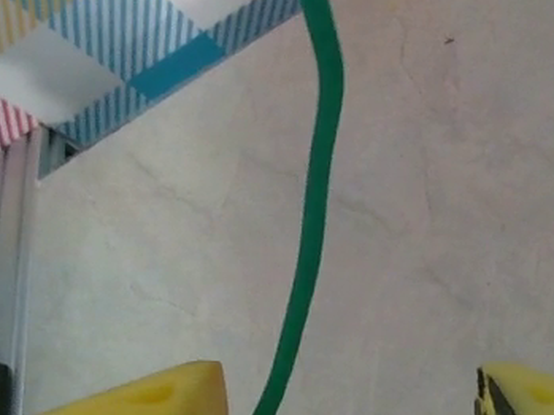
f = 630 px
Question: Point 210,89 and point 511,307: distance?
1) 1257 millimeters
2) 759 millimeters
3) 458 millimeters
4) 277 millimeters
Answer: 4)

Question: What is the distance between the camera and point 57,140?
1) 590 millimeters
2) 1254 millimeters
3) 5662 millimeters
4) 2664 millimeters
Answer: 1)

Question: what depth is point 143,156 at
1) 689 millimeters
2) 477 millimeters
Answer: 2)

Question: How far is point 210,89 from where the picture was taken?
1) 465 millimeters
2) 289 millimeters
3) 749 millimeters
4) 179 millimeters
Answer: 1)

Question: Which object has the greater depth, point 159,123 or point 511,307?
1) point 511,307
2) point 159,123
Answer: 2)

Question: Does point 280,178 lie beyond 600 millimeters of the camera?
1) No
2) Yes
Answer: 1)

Question: what is distance between point 280,178 and point 323,414
1) 253 millimeters
2) 143 millimeters
Answer: 2)

